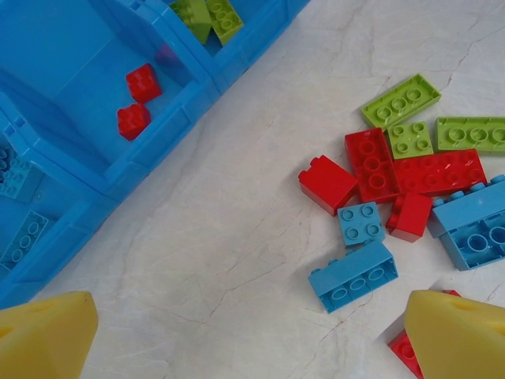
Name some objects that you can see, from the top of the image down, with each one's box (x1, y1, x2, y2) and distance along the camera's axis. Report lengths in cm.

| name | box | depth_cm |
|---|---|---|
| green toy brick | [207, 0, 244, 46] | 36.0 |
| green toy brick | [170, 0, 212, 44] | 36.1 |
| blue plastic bin | [144, 0, 309, 92] | 30.5 |
| blue plastic bin | [0, 0, 219, 201] | 40.9 |
| red toy brick | [125, 63, 162, 103] | 36.5 |
| green toy brick | [361, 74, 441, 129] | 28.8 |
| red toy brick | [118, 103, 151, 141] | 34.9 |
| green toy brick | [436, 117, 505, 155] | 26.1 |
| green toy brick | [387, 122, 434, 159] | 26.4 |
| red toy brick | [345, 128, 400, 203] | 26.6 |
| blue plastic bin | [0, 135, 118, 309] | 32.8 |
| red toy brick | [394, 149, 487, 196] | 25.0 |
| red toy brick | [298, 156, 357, 216] | 25.9 |
| blue toy brick | [0, 157, 43, 202] | 36.7 |
| blue toy brick | [428, 175, 505, 238] | 22.7 |
| red toy brick | [386, 193, 432, 242] | 23.6 |
| blue toy brick | [338, 202, 385, 247] | 25.4 |
| blue toy brick | [0, 211, 54, 269] | 33.5 |
| blue toy brick | [440, 212, 505, 271] | 23.1 |
| blue toy brick | [309, 241, 398, 313] | 22.9 |

